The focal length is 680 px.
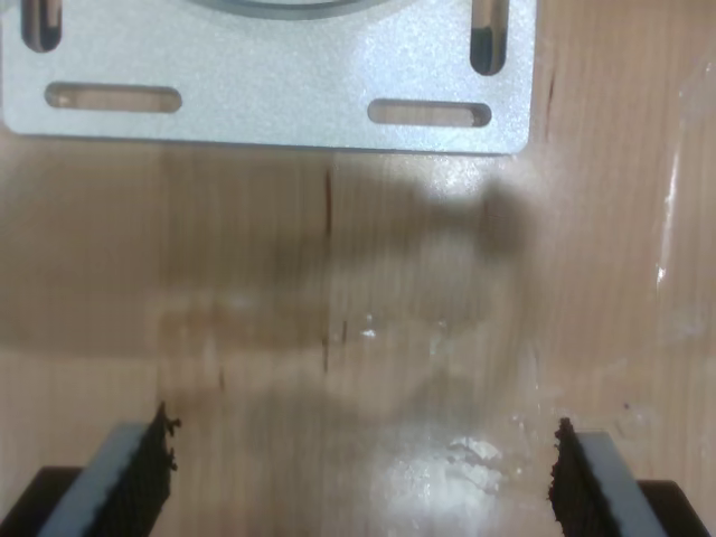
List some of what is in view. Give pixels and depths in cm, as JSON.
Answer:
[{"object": "slotted metal plate", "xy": [267, 107], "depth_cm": 17.0}]

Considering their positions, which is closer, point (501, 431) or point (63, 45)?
point (63, 45)

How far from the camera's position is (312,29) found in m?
0.167

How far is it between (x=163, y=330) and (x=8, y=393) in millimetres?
43

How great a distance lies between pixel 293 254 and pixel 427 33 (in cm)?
6.5

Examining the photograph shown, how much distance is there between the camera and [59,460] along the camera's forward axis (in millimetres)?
181

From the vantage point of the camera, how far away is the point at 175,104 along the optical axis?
17.1 cm

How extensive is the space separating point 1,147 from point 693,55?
18.0 centimetres

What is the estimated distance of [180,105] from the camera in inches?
6.70

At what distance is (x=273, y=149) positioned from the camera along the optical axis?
0.176 meters

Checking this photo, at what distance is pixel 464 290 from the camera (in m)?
0.185

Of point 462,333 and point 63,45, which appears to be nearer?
point 63,45

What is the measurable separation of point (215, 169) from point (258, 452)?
0.077 metres

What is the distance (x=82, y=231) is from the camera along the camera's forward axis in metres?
0.175

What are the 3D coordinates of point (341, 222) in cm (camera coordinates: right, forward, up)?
(-0.7, 18.0, 1.2)

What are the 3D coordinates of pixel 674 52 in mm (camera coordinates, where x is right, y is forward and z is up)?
(82, 182, 57)

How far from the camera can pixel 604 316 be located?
0.190 m
